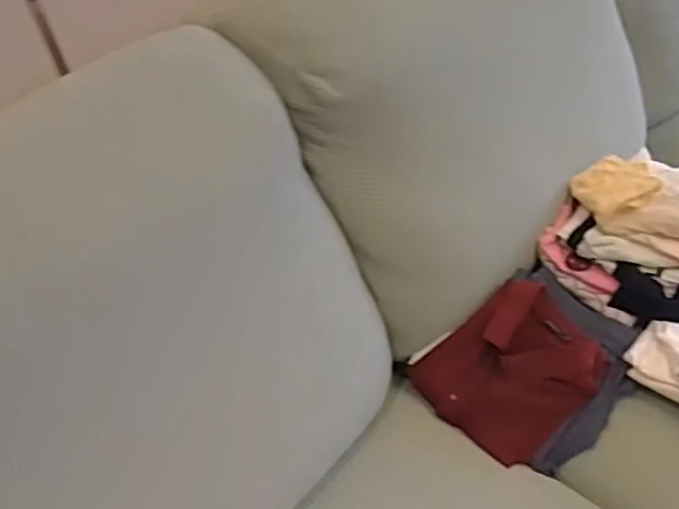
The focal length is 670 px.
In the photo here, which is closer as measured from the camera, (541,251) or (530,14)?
(541,251)

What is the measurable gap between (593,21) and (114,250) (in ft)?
3.099

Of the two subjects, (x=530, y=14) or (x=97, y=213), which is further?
(x=530, y=14)

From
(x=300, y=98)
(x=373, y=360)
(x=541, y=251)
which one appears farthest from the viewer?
(x=541, y=251)

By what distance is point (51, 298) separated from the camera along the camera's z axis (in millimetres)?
928

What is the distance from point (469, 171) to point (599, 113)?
0.268 m

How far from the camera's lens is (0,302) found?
2.882 ft

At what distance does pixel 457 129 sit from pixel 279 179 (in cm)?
48.0

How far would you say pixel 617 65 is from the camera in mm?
1277

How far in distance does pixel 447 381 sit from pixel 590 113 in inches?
24.42

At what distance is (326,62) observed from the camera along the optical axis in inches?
34.72

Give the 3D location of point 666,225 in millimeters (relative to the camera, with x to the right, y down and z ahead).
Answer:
(497, -43, 1015)

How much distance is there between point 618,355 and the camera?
975 millimetres

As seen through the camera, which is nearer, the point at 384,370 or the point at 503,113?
the point at 384,370

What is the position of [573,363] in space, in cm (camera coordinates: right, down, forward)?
(33.3, 15.5, 95.2)

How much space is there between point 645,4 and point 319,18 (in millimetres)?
850

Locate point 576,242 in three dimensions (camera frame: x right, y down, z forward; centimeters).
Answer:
(38.3, -2.0, 108.0)

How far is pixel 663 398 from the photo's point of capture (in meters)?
0.943

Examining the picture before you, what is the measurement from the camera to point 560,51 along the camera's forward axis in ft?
4.095

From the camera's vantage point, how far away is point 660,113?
147.7 cm

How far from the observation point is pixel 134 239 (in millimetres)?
977

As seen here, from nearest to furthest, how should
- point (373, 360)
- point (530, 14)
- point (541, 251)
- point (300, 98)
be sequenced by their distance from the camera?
point (300, 98), point (373, 360), point (541, 251), point (530, 14)

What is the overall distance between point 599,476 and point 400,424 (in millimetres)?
299
